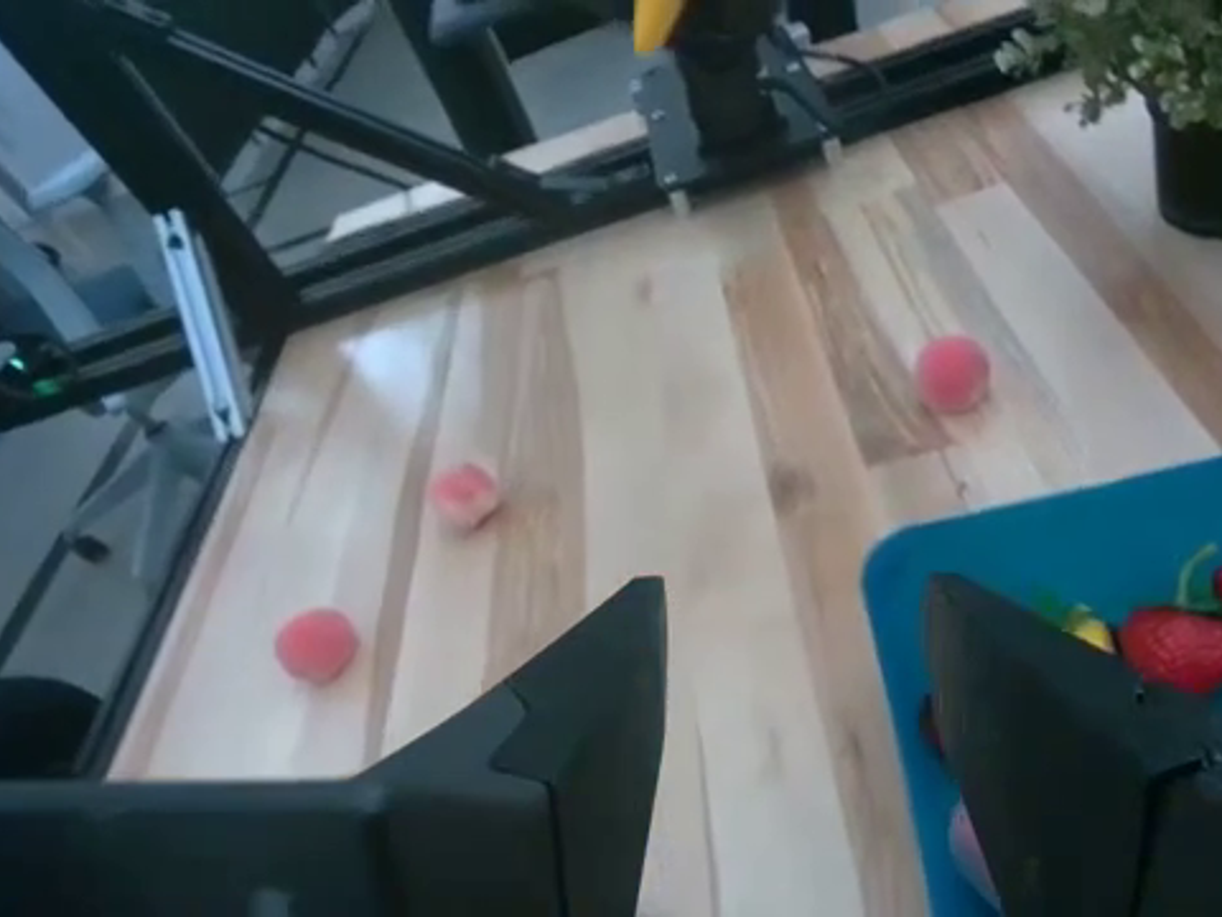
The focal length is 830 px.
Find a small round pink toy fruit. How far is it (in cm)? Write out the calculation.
Pixel: (316, 640)
Opposite edges: (298, 617), (337, 677)
Size in the image = sqrt((337 - 298)^2 + (677 - 617)^2) = 72 px
Physical size ≈ 3.2 cm
Distance = focal length * physical size / size in the image = 830 * 3.2 / 72 = 36.9 cm
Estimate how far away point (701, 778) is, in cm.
29.1
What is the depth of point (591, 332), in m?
0.501
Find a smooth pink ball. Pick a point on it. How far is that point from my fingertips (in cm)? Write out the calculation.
Where the fingertips would meet: at (797, 605), depth ≈ 10.9 cm
Smooth pink ball: at (950, 368), depth ≈ 36.3 cm
Ahead = object depth - fingertip depth = 36.3 - 10.9 = 25.4 cm
Right of the fingertips ≈ 9.2 cm
Down from the fingertips ≈ -6.1 cm
Straight-line distance = sqrt(ahead^2 + right^2 + down^2) = sqrt(25.4^2 + 9.2^2 + (-6.1)^2) = 27.7 cm
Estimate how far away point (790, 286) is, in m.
0.474
